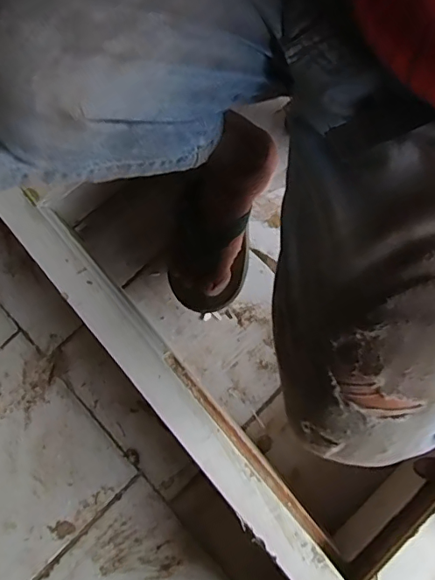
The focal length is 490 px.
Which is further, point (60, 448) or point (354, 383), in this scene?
point (60, 448)

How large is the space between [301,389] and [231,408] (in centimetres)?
28.2

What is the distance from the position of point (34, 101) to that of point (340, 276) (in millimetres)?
242

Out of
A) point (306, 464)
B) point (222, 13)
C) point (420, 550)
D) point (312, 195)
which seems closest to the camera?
point (222, 13)

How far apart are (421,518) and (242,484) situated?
0.583 feet

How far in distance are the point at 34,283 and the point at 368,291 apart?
487 millimetres

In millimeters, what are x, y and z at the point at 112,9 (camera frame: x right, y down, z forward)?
(-56, -150, 246)

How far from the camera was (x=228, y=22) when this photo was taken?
0.29m

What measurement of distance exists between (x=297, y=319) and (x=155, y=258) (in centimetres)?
33.2

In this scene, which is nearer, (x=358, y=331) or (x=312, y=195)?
(x=358, y=331)

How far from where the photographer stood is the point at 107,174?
37.6 cm

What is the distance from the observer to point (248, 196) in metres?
0.62

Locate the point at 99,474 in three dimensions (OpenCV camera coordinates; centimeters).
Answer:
(-14.8, 22.9, 64.6)

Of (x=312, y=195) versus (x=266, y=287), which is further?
(x=266, y=287)

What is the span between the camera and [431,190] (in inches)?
13.54

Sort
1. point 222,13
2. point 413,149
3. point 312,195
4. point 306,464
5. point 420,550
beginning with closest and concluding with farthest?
point 222,13 < point 413,149 < point 312,195 < point 420,550 < point 306,464

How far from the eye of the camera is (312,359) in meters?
0.38

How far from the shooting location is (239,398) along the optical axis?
0.65 m

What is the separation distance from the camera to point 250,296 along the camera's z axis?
26.57 inches

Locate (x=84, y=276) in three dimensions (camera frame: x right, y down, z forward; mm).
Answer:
(-148, -16, 548)

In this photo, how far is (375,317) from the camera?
35.5 centimetres

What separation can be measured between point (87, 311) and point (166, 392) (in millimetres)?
121

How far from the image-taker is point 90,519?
2.088ft
